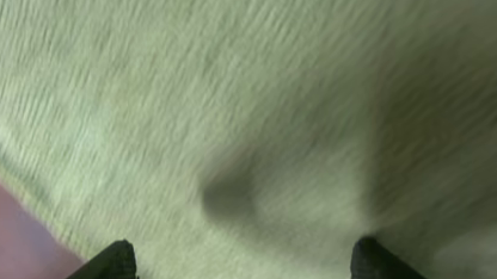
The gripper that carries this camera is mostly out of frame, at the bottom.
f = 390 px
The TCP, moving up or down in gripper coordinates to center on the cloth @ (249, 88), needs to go 4 centimeters up.
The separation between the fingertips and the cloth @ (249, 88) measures 4 centimeters.
